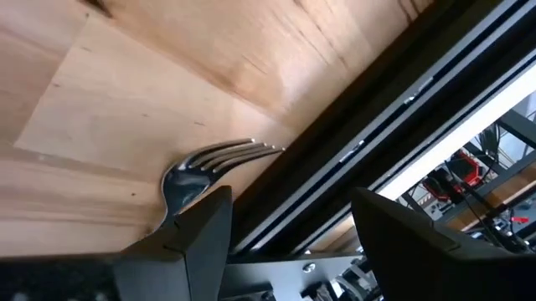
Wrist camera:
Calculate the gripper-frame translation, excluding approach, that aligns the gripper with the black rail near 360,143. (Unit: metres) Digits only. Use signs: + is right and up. +0.031, +0.013
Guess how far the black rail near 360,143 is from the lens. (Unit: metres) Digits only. 0.130
